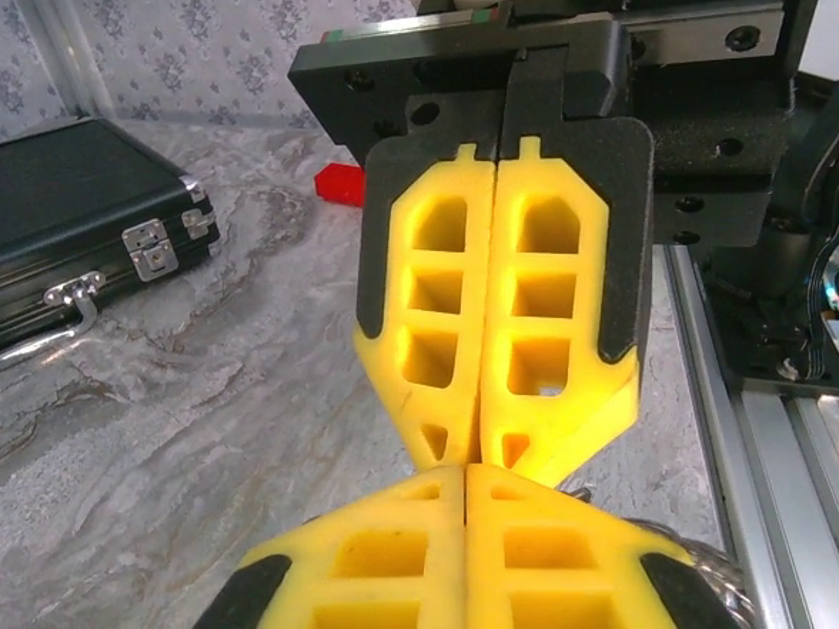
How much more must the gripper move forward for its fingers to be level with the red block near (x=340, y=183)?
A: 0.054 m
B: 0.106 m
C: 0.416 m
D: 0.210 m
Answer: C
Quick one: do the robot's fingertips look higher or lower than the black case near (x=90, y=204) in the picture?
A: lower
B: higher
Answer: A
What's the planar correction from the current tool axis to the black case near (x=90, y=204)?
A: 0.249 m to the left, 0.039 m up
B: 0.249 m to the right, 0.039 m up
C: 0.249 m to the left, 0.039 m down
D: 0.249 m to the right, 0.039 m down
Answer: C
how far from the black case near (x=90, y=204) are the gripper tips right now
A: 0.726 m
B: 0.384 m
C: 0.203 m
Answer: B
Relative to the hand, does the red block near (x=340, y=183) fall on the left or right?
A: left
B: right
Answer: A
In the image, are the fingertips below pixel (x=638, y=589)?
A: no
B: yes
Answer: A
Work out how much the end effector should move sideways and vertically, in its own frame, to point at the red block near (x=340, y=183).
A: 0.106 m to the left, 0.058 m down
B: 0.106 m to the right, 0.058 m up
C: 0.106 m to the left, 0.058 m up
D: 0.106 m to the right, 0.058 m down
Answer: A
